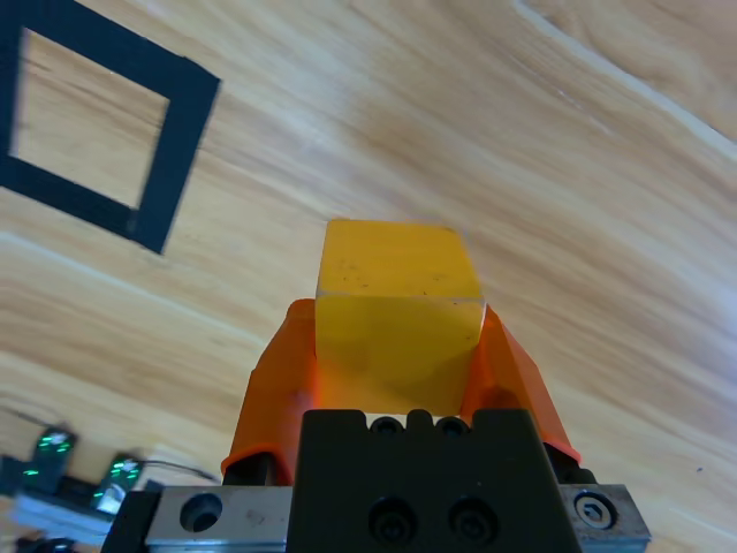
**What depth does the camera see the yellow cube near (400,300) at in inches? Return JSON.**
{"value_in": 4.5}

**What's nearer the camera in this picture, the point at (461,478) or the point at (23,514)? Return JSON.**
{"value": "point at (461,478)"}

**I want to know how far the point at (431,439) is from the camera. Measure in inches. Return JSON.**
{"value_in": 3.0}

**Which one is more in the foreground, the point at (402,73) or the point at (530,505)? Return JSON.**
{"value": "point at (530,505)"}

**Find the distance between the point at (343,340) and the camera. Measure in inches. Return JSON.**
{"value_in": 4.7}

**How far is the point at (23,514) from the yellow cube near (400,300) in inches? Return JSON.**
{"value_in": 15.8}

